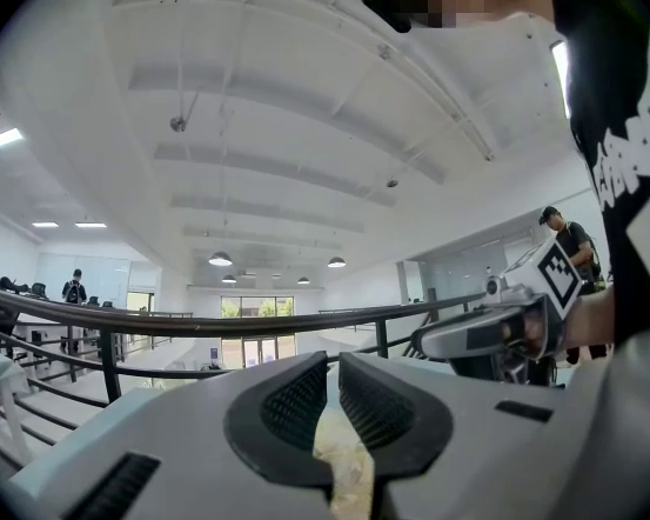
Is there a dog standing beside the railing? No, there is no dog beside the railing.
Distance of the railing at pixel (193, 325) from the lens? It's 0.60 m away.
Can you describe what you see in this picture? A black two-jawed gripper is in front of a dark curved railing in a large white indoor space, with another hand-held device to the right and people in the background.
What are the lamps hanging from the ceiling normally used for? They are normally used to light up the room.
How far away from the viewer does the spot at pixel (337, 121) sit? Roughly 2.26 m from the viewpoint.
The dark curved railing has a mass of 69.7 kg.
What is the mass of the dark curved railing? The dark curved railing has a mass of 69.7 kg.
